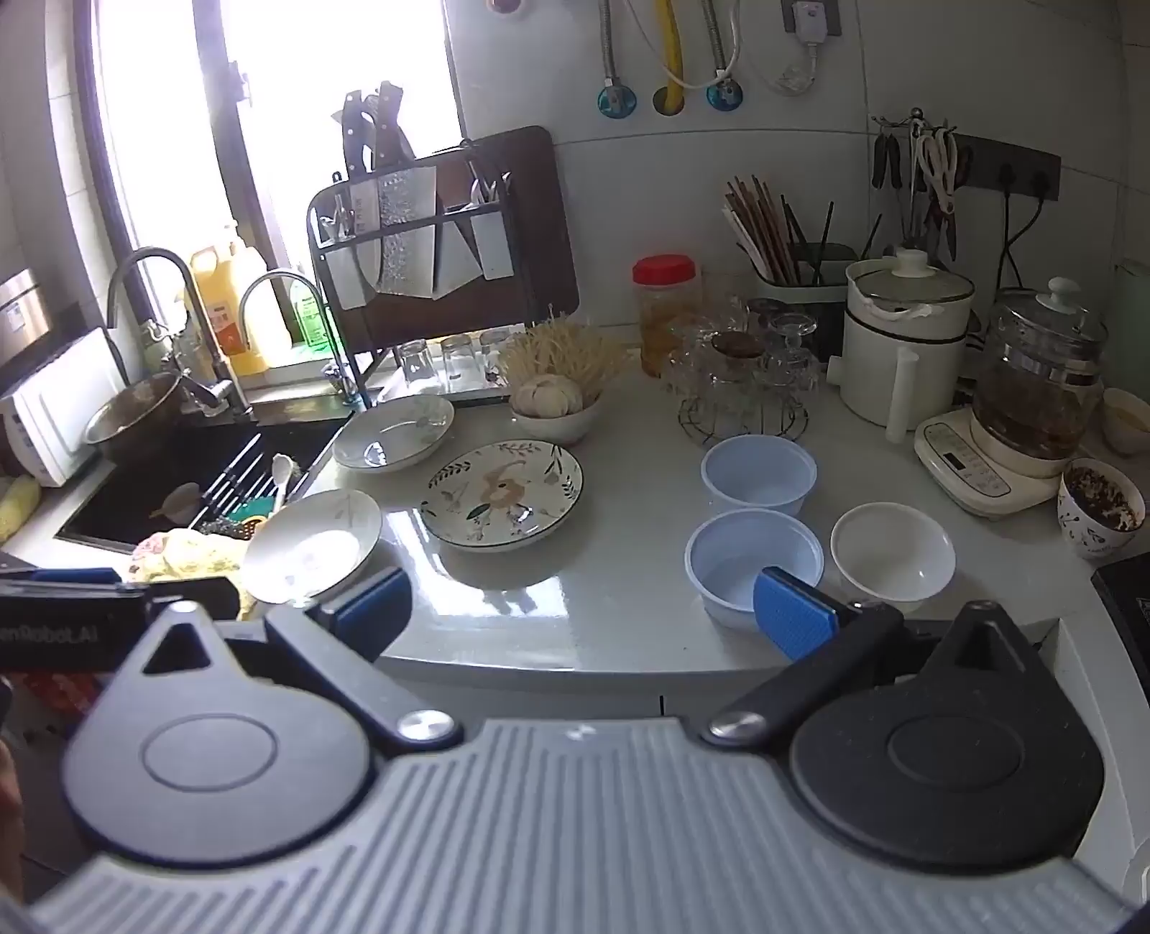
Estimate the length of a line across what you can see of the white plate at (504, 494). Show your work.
Actual size ~ 18.3 cm
Edges: (424, 524), (580, 468)
Size in the image = sqrt((580 - 424)**2 + (524 - 468)**2) = 166 px
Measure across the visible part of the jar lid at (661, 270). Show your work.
Actual size ~ 9.1 cm
Edges: (632, 270), (696, 270)
Size in the image = 696 - 632 = 64 px
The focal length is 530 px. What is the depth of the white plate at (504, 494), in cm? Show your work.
Distance from the camera = focal length * actual size / size in the image = 530 * 18.3 / 166 = 58.4 cm
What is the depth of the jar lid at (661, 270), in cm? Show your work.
Distance from the camera = focal length * actual size / size in the image = 530 * 9.1 / 64 = 75.4 cm
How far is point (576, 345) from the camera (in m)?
0.669
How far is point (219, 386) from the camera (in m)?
0.856
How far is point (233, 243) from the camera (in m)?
0.866
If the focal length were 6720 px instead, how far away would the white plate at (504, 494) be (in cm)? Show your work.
Distance from the camera = focal length * actual size / size in the image = 6720 * 18.3 / 166 = 740.8 cm
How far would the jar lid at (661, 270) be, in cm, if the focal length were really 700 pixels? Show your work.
Distance from the camera = focal length * actual size / size in the image = 700 * 9.1 / 64 = 99.5 cm
